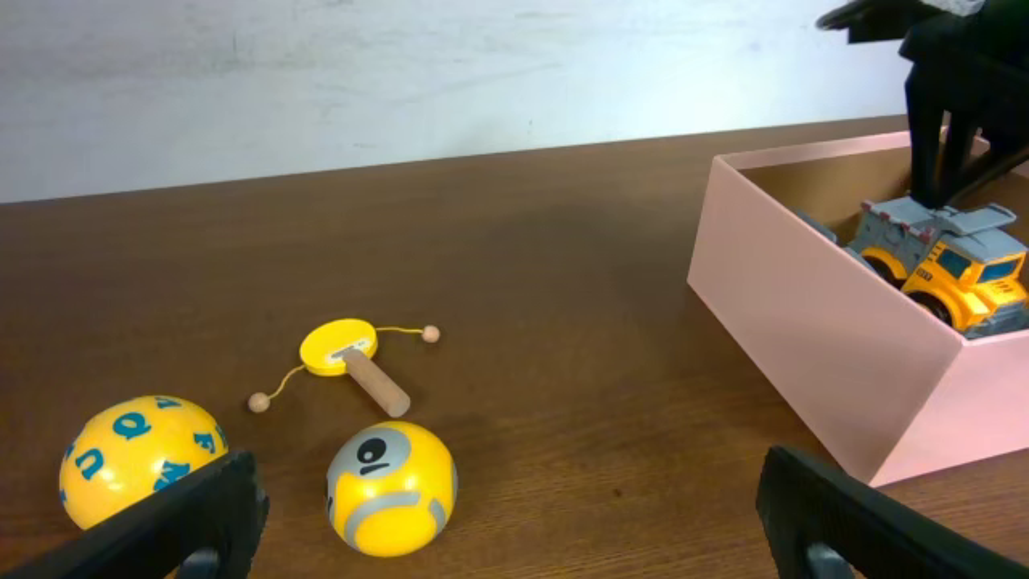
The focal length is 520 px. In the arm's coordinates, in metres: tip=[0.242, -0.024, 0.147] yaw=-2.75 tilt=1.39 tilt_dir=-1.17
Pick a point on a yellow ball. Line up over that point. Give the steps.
Yellow ball: pixel (151, 439)
Going straight down, the gripper lands: below the image
Offset right in the image ~ -0.159 m
Offset up in the image ~ 0.083 m
Image right, in the arm's axes = (cos(yaw), sin(yaw)) = (cos(-2.75), sin(-2.75)) = (-0.924, -0.382)
Image up, in the arm's axes = (-sin(yaw), cos(yaw)) = (0.382, -0.924)
Move = offset right * image right + offset up * image up = -0.159 * (-0.924, -0.382) + 0.083 * (0.382, -0.924) = (0.179, -0.016) m
New position = tip + move = (0.242, -0.024) + (0.179, -0.016) = (0.421, -0.040) m
Length of the move = sqrt(0.179**2 + (-0.016)**2) = 0.180 m
Lined up to begin with (within 0.02 m)? 0.180 >= 0.02, so no
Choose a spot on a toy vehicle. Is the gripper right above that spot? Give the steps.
Toy vehicle: pixel (941, 251)
Going straight down, the gripper lands: below the image
Offset right in the image ~ 0.263 m
Offset up in the image ~ 0.220 m
Image right, in the arm's axes = (cos(yaw), sin(yaw)) = (cos(-2.75), sin(-2.75)) = (-0.924, -0.382)
Image up, in the arm's axes = (-sin(yaw), cos(yaw)) = (0.382, -0.924)
Move = offset right * image right + offset up * image up = 0.263 * (-0.924, -0.382) + 0.220 * (0.382, -0.924) = (-0.159, -0.304) m
New position = tip + move = (0.242, -0.024) + (-0.159, -0.304) = (0.083, -0.328) m
Length of the move = sqrt((-0.159)**2 + (-0.304)**2) = 0.343 m
Lined up (within 0.02 m)? 0.343 >= 0.02, so no
